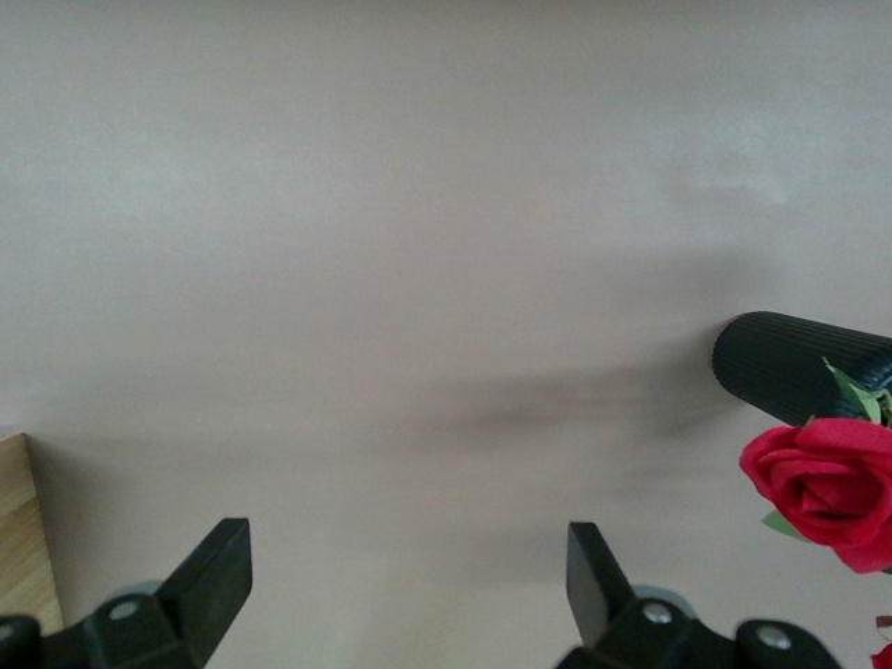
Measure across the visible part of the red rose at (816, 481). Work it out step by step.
True size ≈ 5.3 cm
Opposite edges: (816, 420), (816, 542)
Size in pixels = 542 - 420 = 122 px
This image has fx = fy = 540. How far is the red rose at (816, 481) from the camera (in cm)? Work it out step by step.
Distance from the camera = focal length · true size / size in pixels = 540 · 5.3 / 122 = 23.5 cm
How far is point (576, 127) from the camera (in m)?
0.54
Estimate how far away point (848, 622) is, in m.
0.63
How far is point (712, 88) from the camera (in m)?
0.53
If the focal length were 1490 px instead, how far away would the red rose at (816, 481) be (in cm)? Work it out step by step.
Distance from the camera = focal length · true size / size in pixels = 1490 · 5.3 / 122 = 64.7 cm
